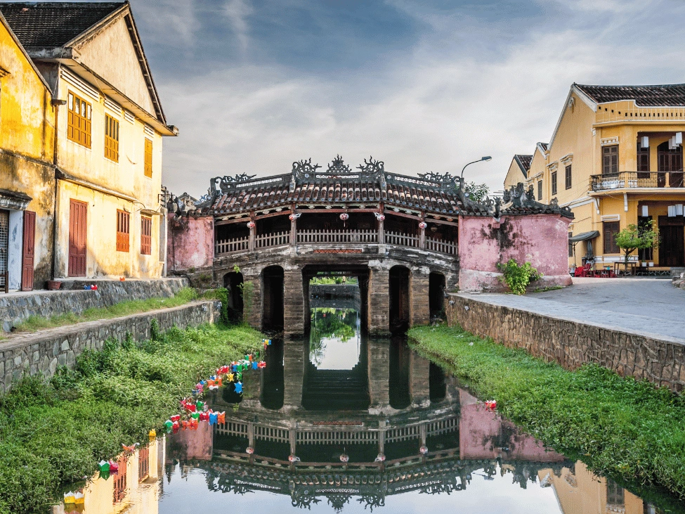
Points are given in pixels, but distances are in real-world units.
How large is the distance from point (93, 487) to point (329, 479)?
2.86m

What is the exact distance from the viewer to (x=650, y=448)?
20.5 feet

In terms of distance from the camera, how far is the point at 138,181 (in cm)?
1789

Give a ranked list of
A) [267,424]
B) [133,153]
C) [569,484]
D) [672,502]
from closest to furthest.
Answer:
[672,502], [569,484], [267,424], [133,153]

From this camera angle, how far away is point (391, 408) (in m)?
11.2

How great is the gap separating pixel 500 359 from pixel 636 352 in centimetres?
475

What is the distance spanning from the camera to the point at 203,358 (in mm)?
13539

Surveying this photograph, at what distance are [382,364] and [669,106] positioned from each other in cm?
1937

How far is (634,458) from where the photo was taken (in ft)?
20.9

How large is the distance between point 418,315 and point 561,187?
14353 mm

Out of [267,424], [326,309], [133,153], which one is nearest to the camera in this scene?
[267,424]

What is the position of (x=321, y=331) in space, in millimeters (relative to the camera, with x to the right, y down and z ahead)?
(-971, 3432, 27156)

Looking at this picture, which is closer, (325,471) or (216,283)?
(325,471)

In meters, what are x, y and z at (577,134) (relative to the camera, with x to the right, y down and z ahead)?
(11.53, -5.99, 28.88)

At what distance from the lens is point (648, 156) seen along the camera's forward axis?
86.9 ft

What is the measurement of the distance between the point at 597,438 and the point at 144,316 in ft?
29.2

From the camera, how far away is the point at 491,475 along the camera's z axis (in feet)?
24.9

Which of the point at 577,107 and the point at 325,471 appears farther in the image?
the point at 577,107

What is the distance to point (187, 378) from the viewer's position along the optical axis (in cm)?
1141

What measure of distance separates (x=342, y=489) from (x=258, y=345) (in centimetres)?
1136

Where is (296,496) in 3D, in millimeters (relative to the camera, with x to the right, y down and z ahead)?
(-554, 2908, 7152)

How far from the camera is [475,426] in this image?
948 centimetres

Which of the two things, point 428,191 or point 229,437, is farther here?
point 428,191
